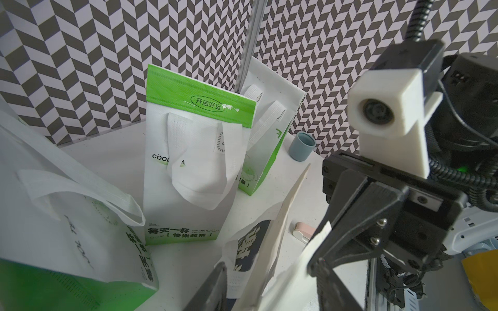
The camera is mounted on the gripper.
1. To grab the receipt at [296, 269], do I steer left or right?
Options: right | left
right
2. From the tips of the fingers, how far forward along the approach axis is the receipt at [296, 269]?
0.011 m.
